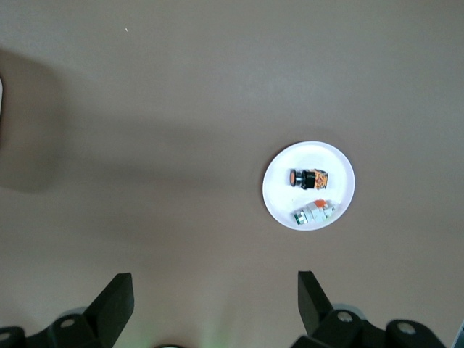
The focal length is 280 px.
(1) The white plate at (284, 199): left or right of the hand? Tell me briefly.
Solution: Pretty sure it's right.
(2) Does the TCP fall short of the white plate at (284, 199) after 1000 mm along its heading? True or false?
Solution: false
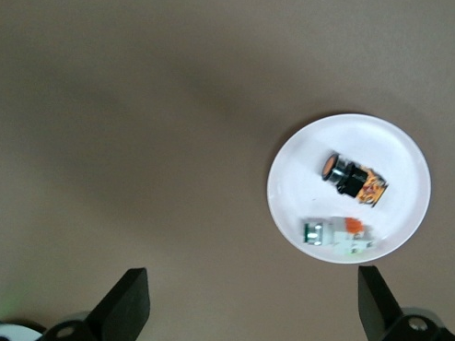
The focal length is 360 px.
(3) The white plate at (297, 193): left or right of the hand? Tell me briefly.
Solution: Pretty sure it's right.
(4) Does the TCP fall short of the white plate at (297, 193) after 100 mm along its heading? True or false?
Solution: true
